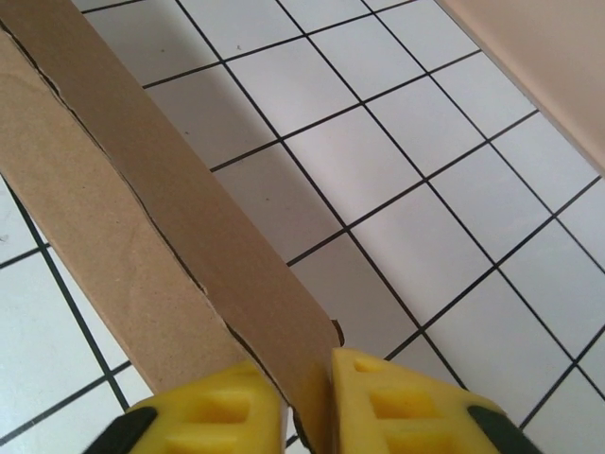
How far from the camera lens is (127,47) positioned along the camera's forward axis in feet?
1.100

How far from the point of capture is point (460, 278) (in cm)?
31.8

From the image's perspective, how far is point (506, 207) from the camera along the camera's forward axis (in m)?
0.361

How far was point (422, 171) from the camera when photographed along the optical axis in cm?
35.5

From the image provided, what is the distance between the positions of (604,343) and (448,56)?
0.334 m

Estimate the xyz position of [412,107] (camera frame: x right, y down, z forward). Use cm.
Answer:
(11.4, -12.8, 38.5)

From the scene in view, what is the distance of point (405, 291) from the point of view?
302 millimetres

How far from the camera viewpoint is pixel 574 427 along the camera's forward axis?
0.288 metres

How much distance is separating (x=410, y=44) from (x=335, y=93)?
0.131m

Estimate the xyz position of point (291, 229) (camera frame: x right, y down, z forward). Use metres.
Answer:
(-0.009, -0.001, 0.301)

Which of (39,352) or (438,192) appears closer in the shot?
(39,352)

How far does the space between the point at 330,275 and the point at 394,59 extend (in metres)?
0.265

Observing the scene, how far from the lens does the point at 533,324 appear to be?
31.7cm

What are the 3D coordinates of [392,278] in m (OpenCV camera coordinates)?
(0.074, 0.039, 0.304)

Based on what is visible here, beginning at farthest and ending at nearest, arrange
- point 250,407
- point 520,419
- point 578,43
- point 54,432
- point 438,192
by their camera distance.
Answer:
point 578,43
point 438,192
point 520,419
point 54,432
point 250,407

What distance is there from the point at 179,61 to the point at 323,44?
0.151 meters

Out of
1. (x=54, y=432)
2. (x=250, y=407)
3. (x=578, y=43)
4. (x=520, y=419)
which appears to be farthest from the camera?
(x=578, y=43)

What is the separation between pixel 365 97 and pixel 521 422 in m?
0.313

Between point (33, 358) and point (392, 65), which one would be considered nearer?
point (33, 358)

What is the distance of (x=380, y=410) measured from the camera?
2.75 inches

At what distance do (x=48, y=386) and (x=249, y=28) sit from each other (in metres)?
0.351

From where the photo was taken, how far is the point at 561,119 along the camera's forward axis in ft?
1.423

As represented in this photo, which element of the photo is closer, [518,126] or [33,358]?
[33,358]
